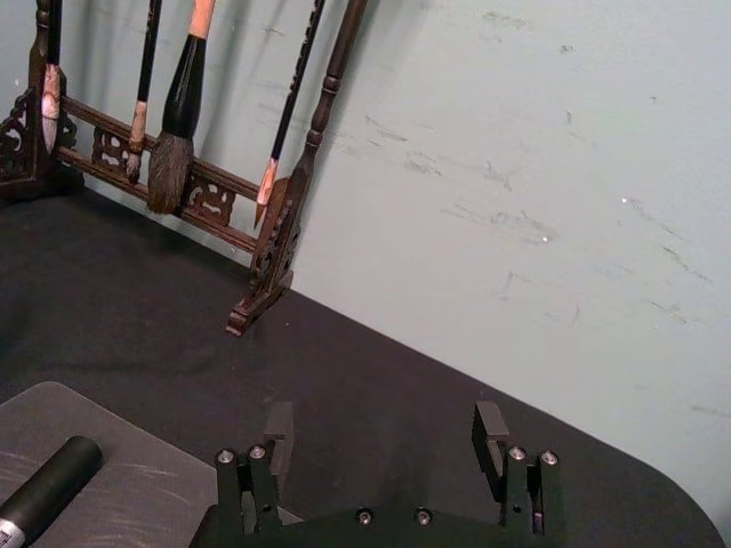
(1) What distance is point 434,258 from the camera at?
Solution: 40.0 centimetres
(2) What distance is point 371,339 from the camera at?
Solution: 42.4 centimetres
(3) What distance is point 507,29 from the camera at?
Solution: 32.2 centimetres
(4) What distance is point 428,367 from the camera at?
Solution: 41.7 centimetres
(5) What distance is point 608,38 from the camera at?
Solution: 30.6 centimetres
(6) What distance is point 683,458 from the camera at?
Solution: 39.2 centimetres
